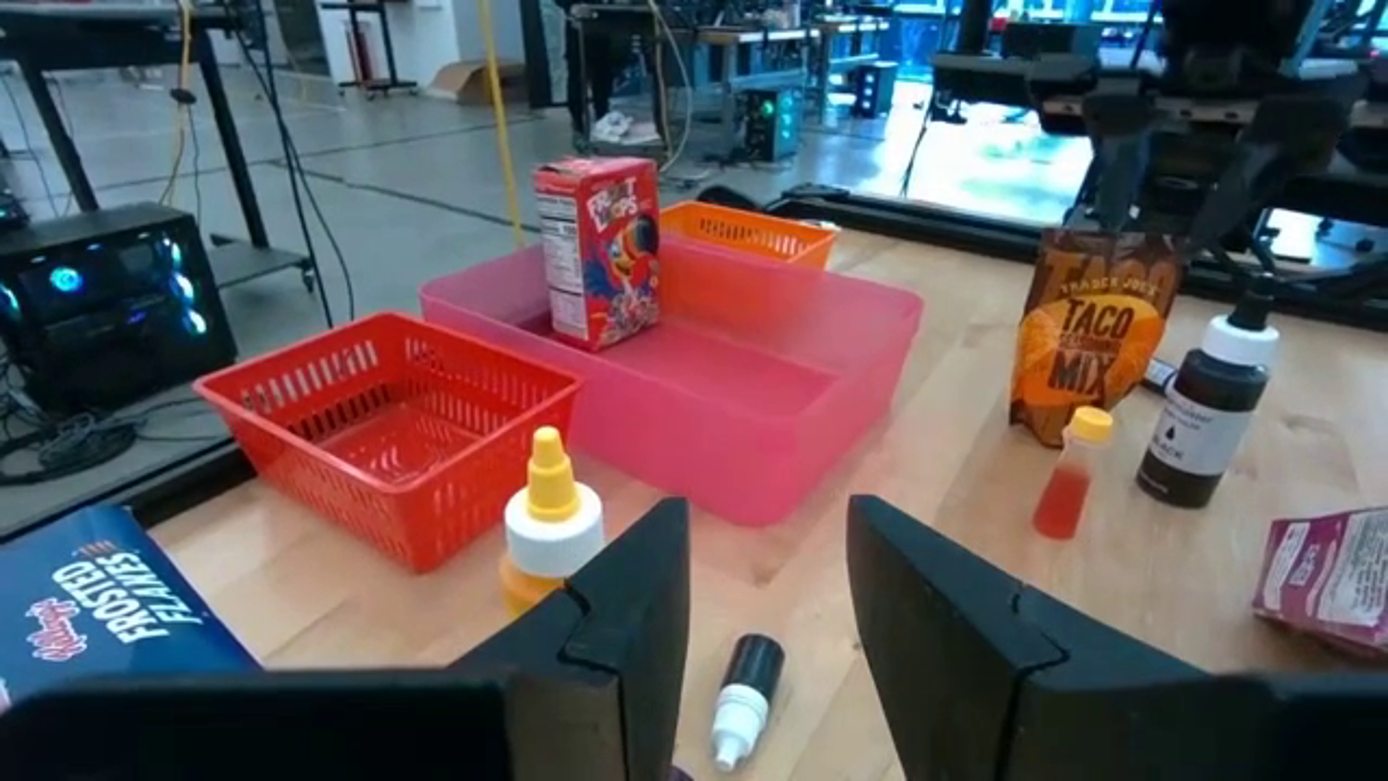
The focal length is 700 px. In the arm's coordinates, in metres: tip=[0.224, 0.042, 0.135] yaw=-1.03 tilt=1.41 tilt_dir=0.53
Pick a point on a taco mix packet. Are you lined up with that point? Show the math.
Taco mix packet: pixel (1107, 280)
Going straight down, the gripper lands: below the image
Offset right in the image ≈ 0.209 m
Offset up in the image ≈ 0.269 m
Image right, in the arm's axes = (cos(yaw), sin(yaw)) = (cos(-1.03), sin(-1.03)) = (0.515, -0.857)
Image up, in the arm's axes = (-sin(yaw), cos(yaw)) = (0.857, 0.515)
Move = offset right · image right + offset up · image up = 0.209 · (0.515, -0.857) + 0.269 · (0.857, 0.515) = (0.338, -0.041) m
Target = tip + move = (0.224, 0.042) + (0.338, -0.041) = (0.562, 0.001) m
Length of the move = √(0.338² + (-0.041)²) = 0.340 m
Lined up (within 0.02 m)? 0.340 ≥ 0.02, so no
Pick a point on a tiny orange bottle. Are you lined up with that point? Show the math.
Tiny orange bottle: pixel (556, 541)
Going straight down, the gripper lands: below the image
Offset right in the image ≈ -0.044 m
Offset up in the image ≈ 0.058 m
Image right, in the arm's axes = (cos(yaw), sin(yaw)) = (cos(-1.03), sin(-1.03)) = (0.515, -0.857)
Image up, in the arm's axes = (-sin(yaw), cos(yaw)) = (0.857, 0.515)
Move = offset right · image right + offset up · image up = -0.044 · (0.515, -0.857) + 0.058 · (0.857, 0.515) = (0.027, 0.068) m
Target = tip + move = (0.224, 0.042) + (0.027, 0.068) = (0.251, 0.110) m
Length of the move = √(0.027² + 0.068²) = 0.073 m
Lined up (within 0.02 m)? 0.073 ≥ 0.02, so no
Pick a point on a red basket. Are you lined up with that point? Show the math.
Red basket: pixel (382, 415)
Going straight down, the gripper lands: below the image
Offset right in the image ≈ -0.185 m
Offset up in the image ≈ 0.261 m
Image right, in the arm's axes = (cos(yaw), sin(yaw)) = (cos(-1.03), sin(-1.03)) = (0.515, -0.857)
Image up, in the arm's axes = (-sin(yaw), cos(yaw)) = (0.857, 0.515)
Move = offset right · image right + offset up · image up = -0.185 · (0.515, -0.857) + 0.261 · (0.857, 0.515) = (0.128, 0.293) m
Target = tip + move = (0.224, 0.042) + (0.128, 0.293) = (0.352, 0.335) m
Length of the move = √(0.128² + 0.293²) = 0.320 m
Lined up (within 0.02 m)? 0.320 ≥ 0.02, so no
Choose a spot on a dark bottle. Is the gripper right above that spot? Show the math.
Dark bottle: pixel (1217, 389)
Going straight down, the gripper lands: below the image
Offset right in the image ≈ 0.238 m
Offset up in the image ≈ 0.201 m
Image right, in the arm's axes = (cos(yaw), sin(yaw)) = (cos(-1.03), sin(-1.03)) = (0.515, -0.857)
Image up, in the arm's axes = (-sin(yaw), cos(yaw)) = (0.857, 0.515)
Move = offset right · image right + offset up · image up = 0.238 · (0.515, -0.857) + 0.201 · (0.857, 0.515) = (0.295, -0.100) m
Target = tip + move = (0.224, 0.042) + (0.295, -0.100) = (0.519, -0.058) m
Length of the move = √(0.295² + (-0.100)²) = 0.311 m
Lined up (within 0.02 m)? 0.311 ≥ 0.02, so no
